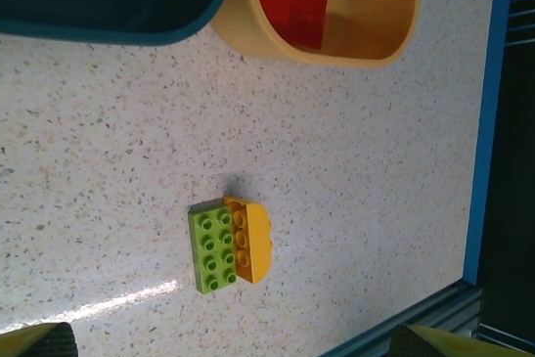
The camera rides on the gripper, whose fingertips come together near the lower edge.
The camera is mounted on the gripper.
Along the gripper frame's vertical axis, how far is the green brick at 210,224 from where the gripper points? 6.6 cm down.
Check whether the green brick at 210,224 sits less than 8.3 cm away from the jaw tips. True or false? False.
